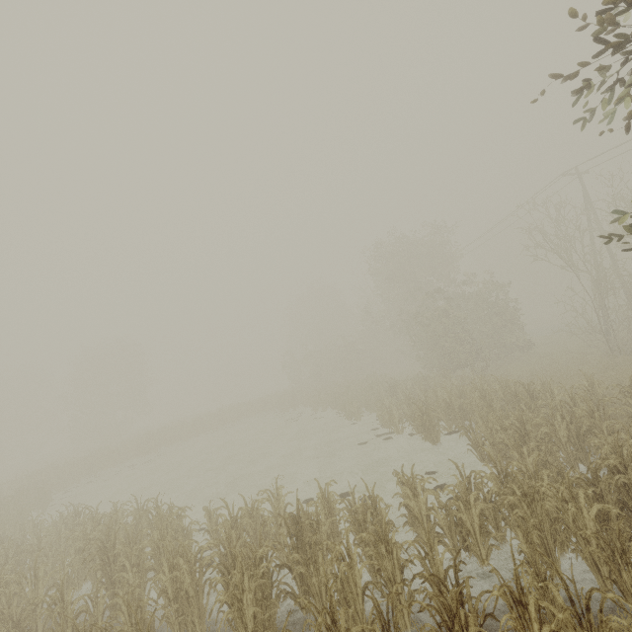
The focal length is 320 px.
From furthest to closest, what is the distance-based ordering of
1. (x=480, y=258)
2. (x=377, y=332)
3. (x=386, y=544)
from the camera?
(x=480, y=258), (x=377, y=332), (x=386, y=544)

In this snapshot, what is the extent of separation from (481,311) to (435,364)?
533 centimetres

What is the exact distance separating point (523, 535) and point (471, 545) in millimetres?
1243

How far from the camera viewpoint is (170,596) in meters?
6.46

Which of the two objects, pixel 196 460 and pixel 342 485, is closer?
pixel 342 485

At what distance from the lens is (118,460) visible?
1157 inches

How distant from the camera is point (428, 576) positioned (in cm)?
427

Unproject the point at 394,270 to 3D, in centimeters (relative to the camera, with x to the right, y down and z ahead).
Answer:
(727, -425, 2928)

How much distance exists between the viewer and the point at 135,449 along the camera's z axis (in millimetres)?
29453

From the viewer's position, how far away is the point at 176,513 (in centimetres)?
905

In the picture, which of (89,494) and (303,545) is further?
(89,494)

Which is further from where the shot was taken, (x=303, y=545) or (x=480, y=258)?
(x=480, y=258)

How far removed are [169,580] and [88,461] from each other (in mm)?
26496

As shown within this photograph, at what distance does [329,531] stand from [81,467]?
29371 millimetres

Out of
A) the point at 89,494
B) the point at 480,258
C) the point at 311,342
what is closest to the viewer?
the point at 89,494

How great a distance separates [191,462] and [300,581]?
19504mm

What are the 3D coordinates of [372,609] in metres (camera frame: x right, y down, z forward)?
(0.91, 4.72, 5.07)

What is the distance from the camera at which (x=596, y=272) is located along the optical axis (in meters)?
16.2

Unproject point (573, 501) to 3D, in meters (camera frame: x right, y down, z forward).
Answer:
(4.31, 3.10, 5.29)
